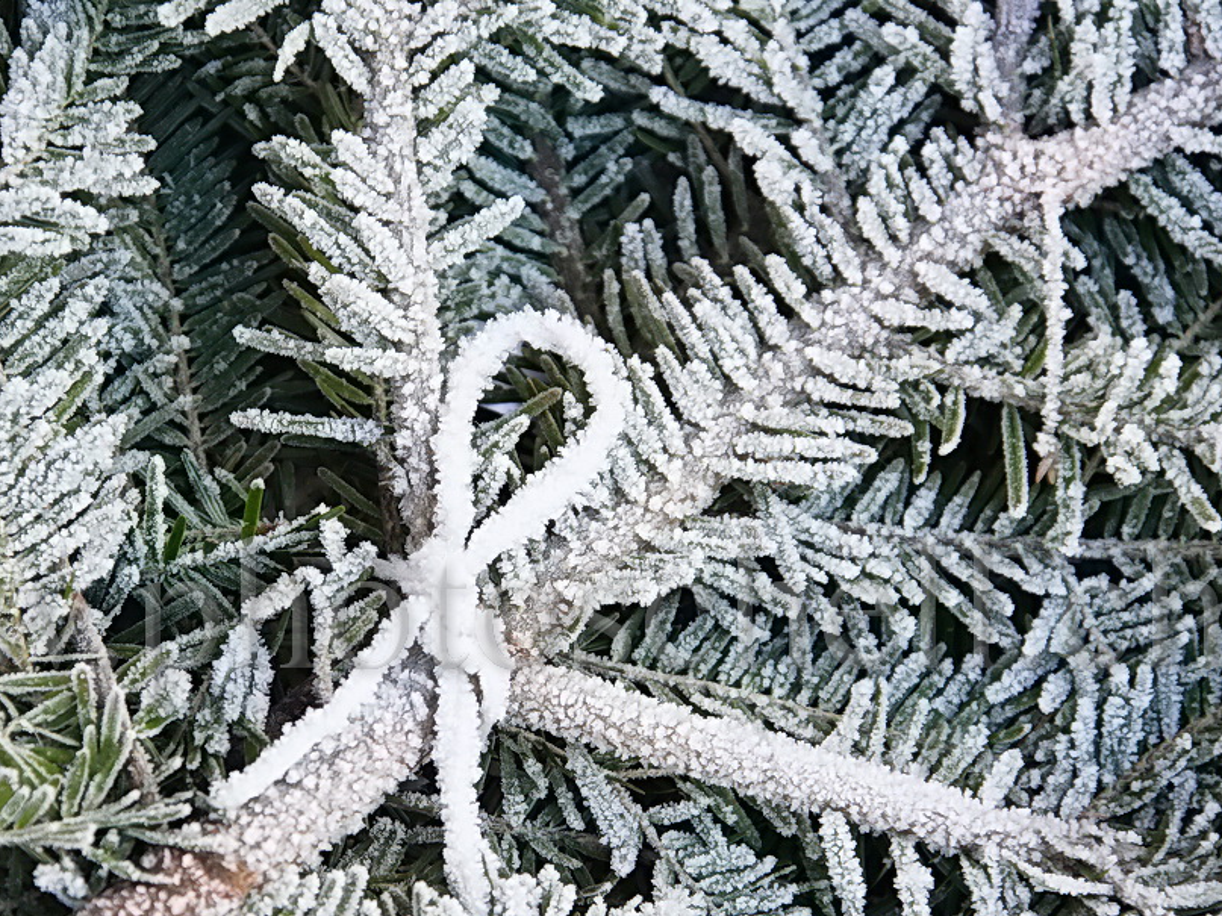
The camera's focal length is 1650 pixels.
Can you estimate how wide the frosted fir branch seen at <791, 768> actually is, in millimetres?
Answer:
13 mm
Tell me the actual length of the twisted bow knot.
[A] 115 mm
[B] 55 mm
Answer:
A
Measure the straight-line distance from the twisted bow knot seen at <458, 592> to the frosted fir branch seen at <791, 768>.
[A] 392 mm
[B] 232 mm
[C] 81 mm
[D] 137 mm
Answer:
C
